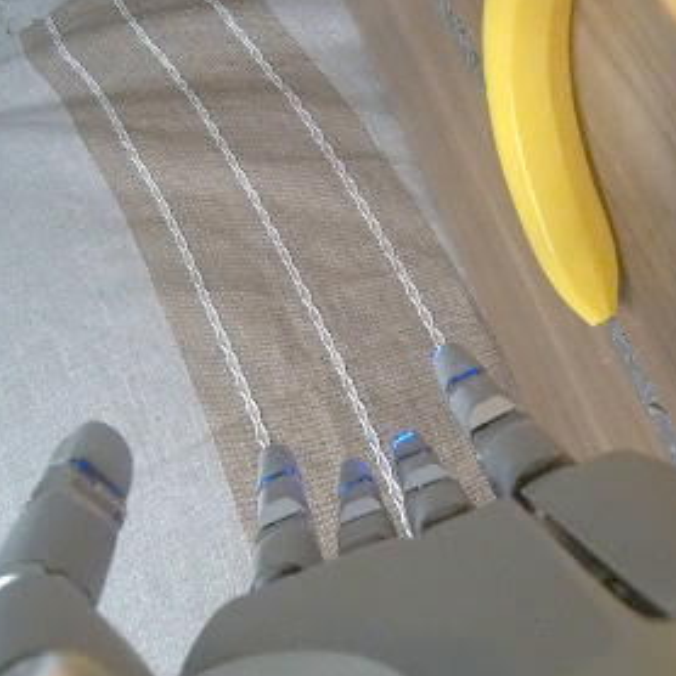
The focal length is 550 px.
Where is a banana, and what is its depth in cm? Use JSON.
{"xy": [548, 125], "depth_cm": 23.3}
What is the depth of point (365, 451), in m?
0.555
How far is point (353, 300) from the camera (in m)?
0.608
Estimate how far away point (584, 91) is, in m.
0.228
